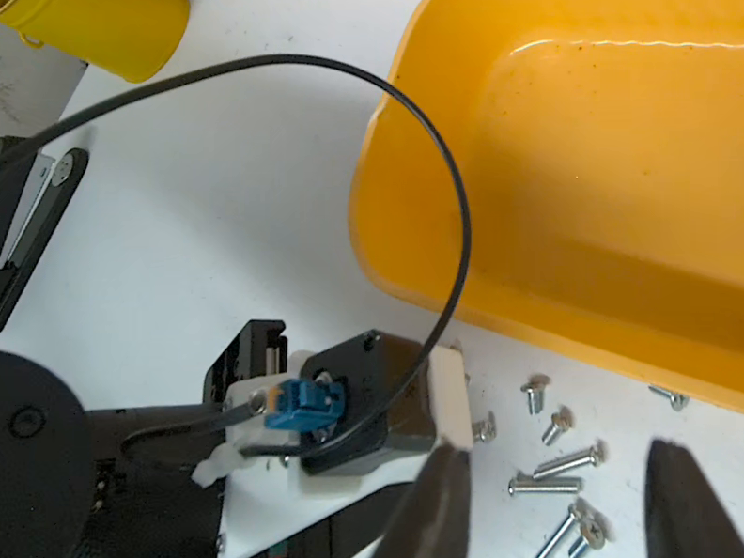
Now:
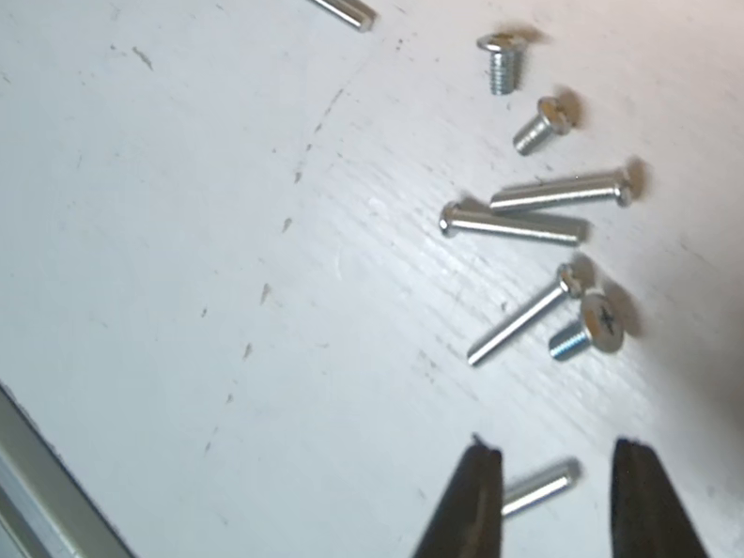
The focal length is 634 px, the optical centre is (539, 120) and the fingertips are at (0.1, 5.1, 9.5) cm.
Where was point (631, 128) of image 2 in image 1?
[596, 423]
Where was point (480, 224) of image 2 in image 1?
[528, 487]
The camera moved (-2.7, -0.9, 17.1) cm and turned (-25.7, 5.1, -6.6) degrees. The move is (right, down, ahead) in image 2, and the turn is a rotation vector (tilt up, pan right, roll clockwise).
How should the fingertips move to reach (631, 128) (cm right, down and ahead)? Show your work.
Match in image 1: (596, 423)
Lens distortion: small
Without the rotation = (596, 423) rotated by (25.7, -5.1, 6.6) degrees = (520, 119)
Parallax in x = 520 - 631 = -111 px
Pixels from centre = 520 - 539 = -19 px
Depth = (focal length * move right - pixels from centre * move ahead) / parallax = (634 * (-2.7) - (-19) * 17.1) / (-111) = (-1711.8 - (-324.9)) / (-111) = -1386.9 / (-111) = 12.5 cm
Right of the camera = (x - centre x) * depth / focal length = (631 - 539) * 12.5 / 634 = 1.8 cm
Down from the camera = (y - centre y) * depth / focal length = (128 - 120) * 12.5 / 634 = 0.2 cm
From the fingertips = (right, down, depth) - fingertips = (1.8, 0.2, 12.5) - (0.1, 5.1, 9.5) = (1.7, -4.9, 3.0) cm
Between the fingers? no
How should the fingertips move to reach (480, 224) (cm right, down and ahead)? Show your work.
Match in image 1: (528, 487)
Lens distortion: small, but non-square pixels can throw off triangulation
Depth by eye ≈ 14.2 cm
Right of the camera = (x - centre x) * depth / focal length = (480 - 539) * 14.2 / 634 = -1.3 cm
Down from the camera = (y - centre y) * depth / focal length = (224 - 120) * 14.2 / 634 = 2.3 cm
From the fingertips = (right, down, depth) - fingertips = (-1.3, 2.3, 14.2) - (0.1, 5.1, 9.5) = (-1.4, -2.8, 4.7) cm
Between the fingers? no
